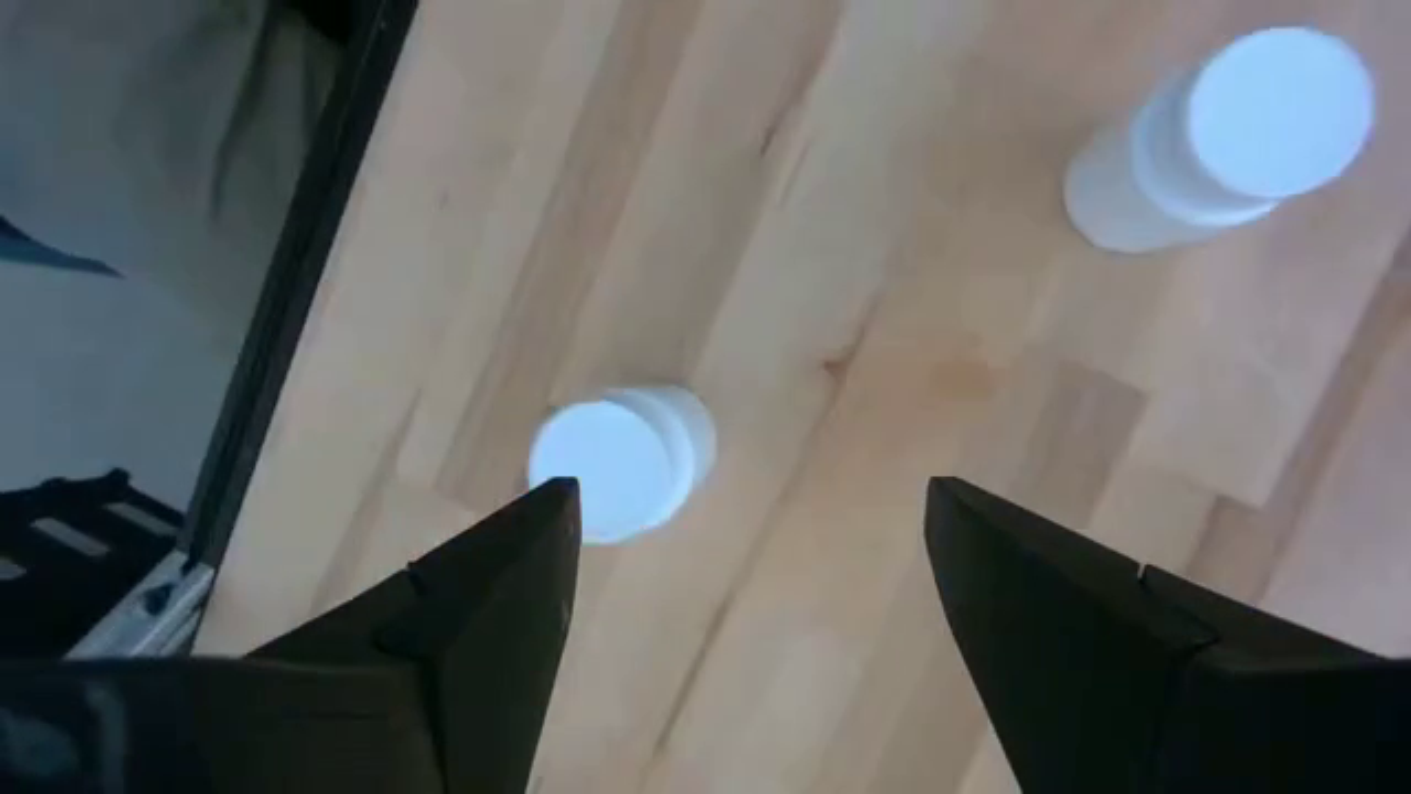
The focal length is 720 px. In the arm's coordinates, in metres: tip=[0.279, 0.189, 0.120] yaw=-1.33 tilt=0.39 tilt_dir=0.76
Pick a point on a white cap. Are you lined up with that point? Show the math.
White cap: pixel (1282, 100)
Where the gripper would land: (812, 440)
Error right in the picture ≈ 0.102 m
Error up in the picture ≈ 0.080 m
Picture right, in the arm's axes = (cos(yaw), sin(yaw)) = (cos(-1.33), sin(-1.33)) = (0.238, -0.971)
Picture up, in the arm's axes = (-sin(yaw), cos(yaw)) = (0.971, 0.238)
Move = error right × picture right + error up × picture up = 0.102 × (0.238, -0.971) + 0.080 × (0.971, 0.238) = (0.102, -0.080) m
New position = tip + move = (0.279, 0.189) + (0.102, -0.080) = (0.381, 0.109) m
Distance to move = √(0.102² + (-0.080)²) = 0.130 m
Lined up (within 0.02 m)? 0.130 ≥ 0.02, so no
